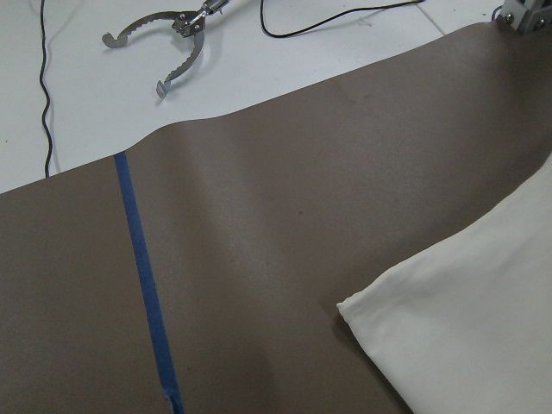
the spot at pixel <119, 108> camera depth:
52 cm
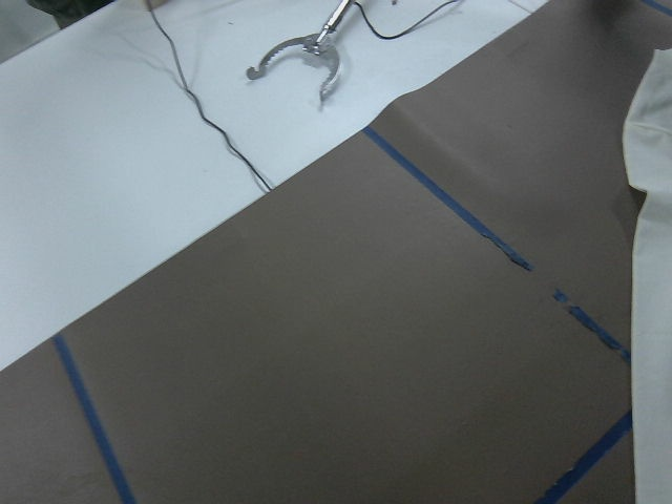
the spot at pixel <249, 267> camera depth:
51 cm
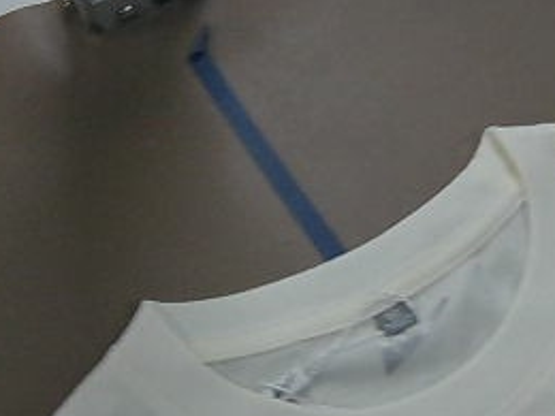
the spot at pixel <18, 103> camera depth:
44 cm
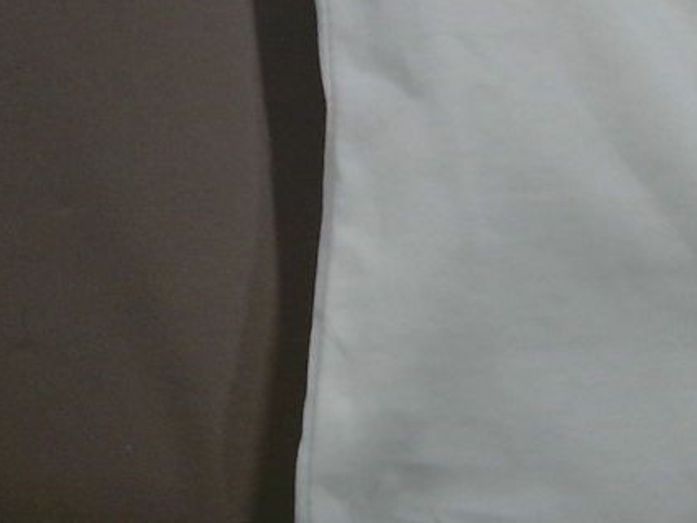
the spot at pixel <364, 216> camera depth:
19 cm
